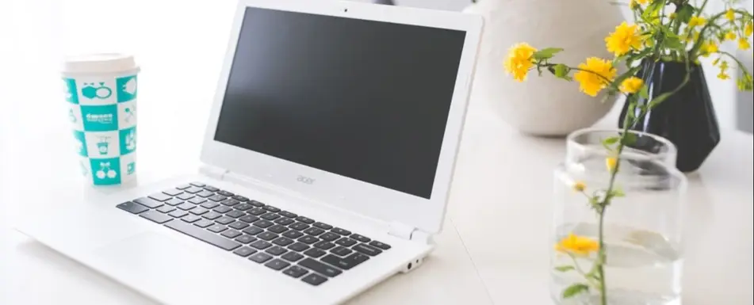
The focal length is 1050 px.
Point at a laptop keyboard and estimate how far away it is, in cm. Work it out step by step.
Pixel: (257, 232)
Edge pixels: (116, 206), (388, 249)
Size in the image = sqrt((388 - 116)^2 + (249 - 206)^2) = 275 px
Physical size ≈ 28.3 cm
Distance = focal length * physical size / size in the image = 1050 * 28.3 / 275 = 108.1 cm
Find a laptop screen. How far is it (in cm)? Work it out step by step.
Pixel: (343, 96)
Edge pixels: (229, 77), (448, 110)
Size in the image = sqrt((448 - 229)^2 + (110 - 77)^2) = 221 px
Physical size ≈ 24.6 cm
Distance = focal length * physical size / size in the image = 1050 * 24.6 / 221 = 116.9 cm
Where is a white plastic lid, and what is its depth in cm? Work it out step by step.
Pixel: (99, 63)
Edge pixels: (65, 64), (135, 62)
Size in the image = sqrt((135 - 65)^2 + (64 - 62)^2) = 70 px
Physical size ≈ 8.0 cm
Distance = focal length * physical size / size in the image = 1050 * 8.0 / 70 = 120.0 cm
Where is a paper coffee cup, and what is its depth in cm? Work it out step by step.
Pixel: (103, 114)
Edge pixels: (97, 54), (111, 184)
Size in the image = sqrt((111 - 97)^2 + (184 - 54)^2) = 131 px
Physical size ≈ 15.2 cm
Distance = focal length * physical size / size in the image = 1050 * 15.2 / 131 = 121.8 cm
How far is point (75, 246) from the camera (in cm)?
105.7
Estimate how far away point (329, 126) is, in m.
1.171
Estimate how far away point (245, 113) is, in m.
1.247
